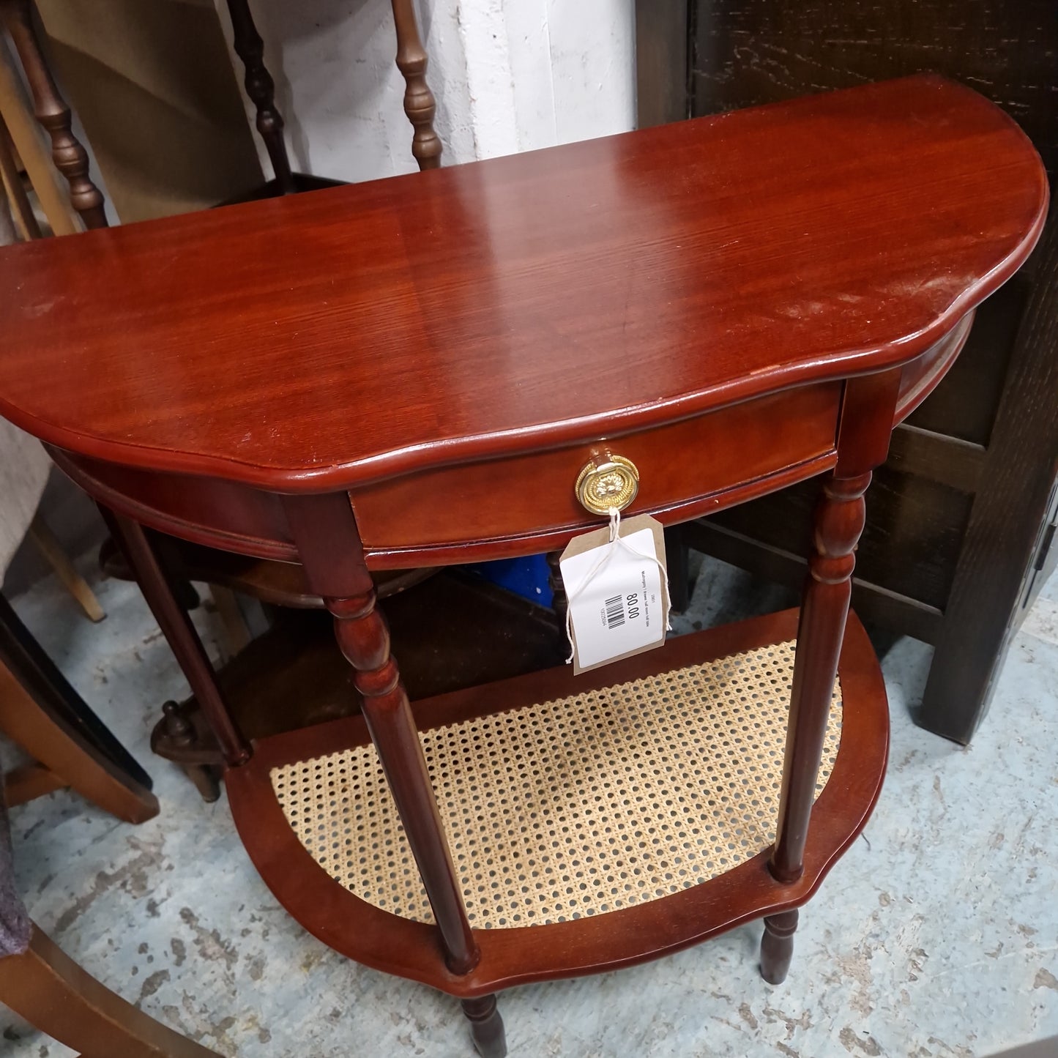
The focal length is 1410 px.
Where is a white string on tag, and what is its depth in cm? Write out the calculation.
Position in the image: (602, 564)
Edge pixels: (566, 663), (632, 546)
Span in the image = √((632 - 566)² + (663 - 546)²) = 134 px
Actual span ≈ 9.0 cm
Distance = focal length · actual span / span in the image = 1410 · 9.0 / 134 = 94.7 cm
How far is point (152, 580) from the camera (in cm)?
127.6
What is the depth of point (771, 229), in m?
1.002
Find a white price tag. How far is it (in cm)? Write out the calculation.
Position in the image: (617, 592)
Edge pixels: (600, 665), (630, 518)
Span in the image = √((630 - 600)² + (665 - 518)²) = 150 px
Actual span ≈ 10.2 cm
Distance = focal length · actual span / span in the image = 1410 · 10.2 / 150 = 95.9 cm
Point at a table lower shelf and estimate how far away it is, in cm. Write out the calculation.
Position in the image: (570, 806)
Edge pixels: (258, 870), (882, 743)
Span in the image = √((882 - 258)² + (870 - 743)²) = 637 px
Actual span ≈ 60.6 cm
Distance = focal length · actual span / span in the image = 1410 · 60.6 / 637 = 134.1 cm
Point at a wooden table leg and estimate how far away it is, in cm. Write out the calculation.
Position in the image: (824, 634)
Edge pixels: (765, 977), (870, 375)
Span in the image = √((870 - 765)² + (977 - 375)²) = 611 px
Actual span ≈ 44.1 cm
Distance = focal length · actual span / span in the image = 1410 · 44.1 / 611 = 101.8 cm
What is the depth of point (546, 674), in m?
1.472
